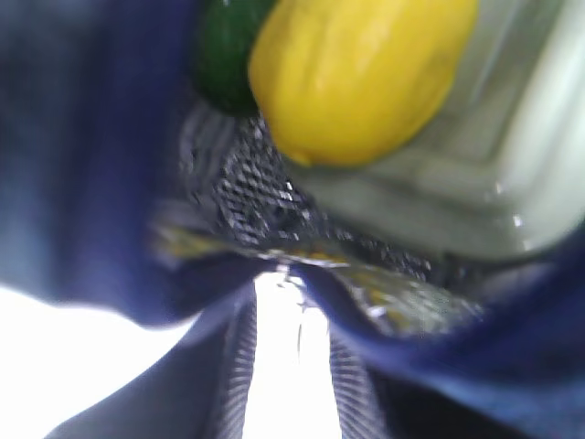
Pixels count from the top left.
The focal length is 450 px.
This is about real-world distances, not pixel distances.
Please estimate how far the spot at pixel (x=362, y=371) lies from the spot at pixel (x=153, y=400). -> 3.4 cm
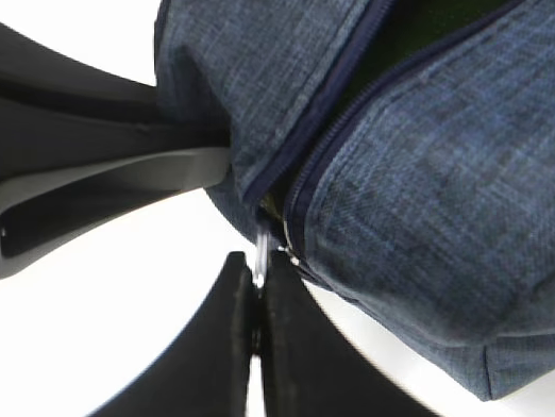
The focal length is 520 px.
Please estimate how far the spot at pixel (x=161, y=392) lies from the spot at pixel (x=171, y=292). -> 29.2 cm
